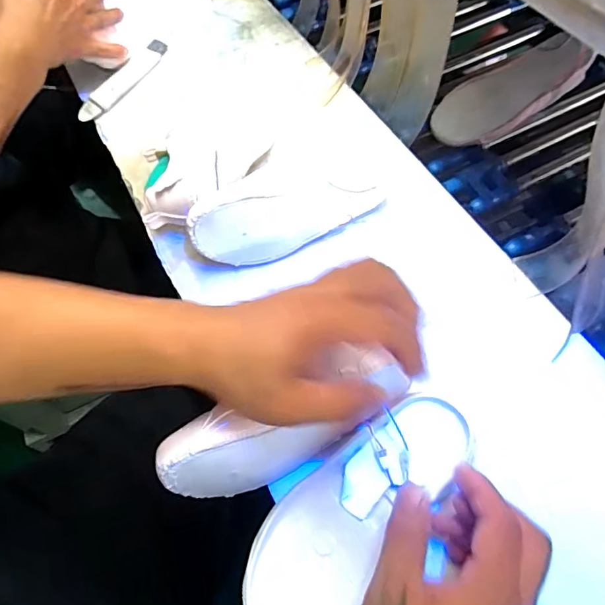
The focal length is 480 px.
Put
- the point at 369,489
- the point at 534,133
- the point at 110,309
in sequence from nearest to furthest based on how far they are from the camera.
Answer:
1. the point at 110,309
2. the point at 369,489
3. the point at 534,133

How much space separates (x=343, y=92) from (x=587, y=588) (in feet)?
1.746

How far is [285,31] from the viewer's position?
67.4cm

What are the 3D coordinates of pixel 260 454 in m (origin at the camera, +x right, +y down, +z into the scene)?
(-0.029, 0.105, 0.331)

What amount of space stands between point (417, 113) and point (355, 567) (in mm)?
466

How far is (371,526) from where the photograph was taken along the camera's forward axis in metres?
0.339

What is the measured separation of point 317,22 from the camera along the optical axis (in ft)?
2.450

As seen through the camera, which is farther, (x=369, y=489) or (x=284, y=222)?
(x=284, y=222)

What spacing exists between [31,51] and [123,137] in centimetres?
12.7

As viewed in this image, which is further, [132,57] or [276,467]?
[132,57]

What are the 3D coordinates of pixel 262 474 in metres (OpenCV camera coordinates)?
(-0.029, 0.125, 0.348)

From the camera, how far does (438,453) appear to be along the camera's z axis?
352 millimetres

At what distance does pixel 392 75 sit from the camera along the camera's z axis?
57.2 centimetres

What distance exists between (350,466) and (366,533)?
1.79 inches

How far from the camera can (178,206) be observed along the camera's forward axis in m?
0.461

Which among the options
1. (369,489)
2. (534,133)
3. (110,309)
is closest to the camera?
(110,309)

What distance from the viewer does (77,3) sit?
535mm

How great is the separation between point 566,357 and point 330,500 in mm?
231

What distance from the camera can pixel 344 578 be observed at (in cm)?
32.2

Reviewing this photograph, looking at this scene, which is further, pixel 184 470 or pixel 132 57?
pixel 132 57

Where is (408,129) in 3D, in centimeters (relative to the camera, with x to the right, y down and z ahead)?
(12.5, -20.3, 58.0)

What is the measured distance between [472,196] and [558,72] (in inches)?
6.89

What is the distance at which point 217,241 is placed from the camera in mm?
439
